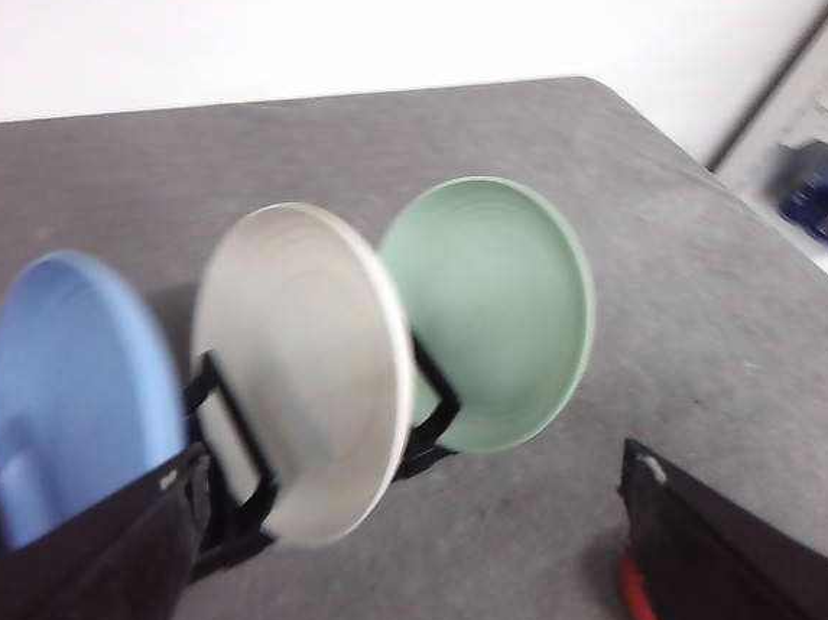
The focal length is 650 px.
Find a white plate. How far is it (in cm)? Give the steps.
Location: (299, 315)
Opposite edges: (246, 217), (373, 506)
Size in pixels = sqrt((373 - 246)**2 + (506 - 217)**2) = 316 px
Real size ~ 19.9 cm
Depth = focal length * real size / size in pixels = 650 * 19.9 / 316 = 40.9 cm
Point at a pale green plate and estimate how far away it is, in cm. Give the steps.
Location: (489, 268)
Opposite edges: (460, 179), (538, 430)
Size in pixels = sqrt((538 - 460)**2 + (430 - 179)**2) = 263 px
Real size ~ 19.1 cm
Depth = focal length * real size / size in pixels = 650 * 19.1 / 263 = 47.2 cm
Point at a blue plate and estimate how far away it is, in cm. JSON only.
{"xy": [81, 406], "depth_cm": 37.2}
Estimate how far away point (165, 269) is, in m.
0.563
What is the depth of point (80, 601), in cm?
8.4
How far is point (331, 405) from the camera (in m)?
0.416
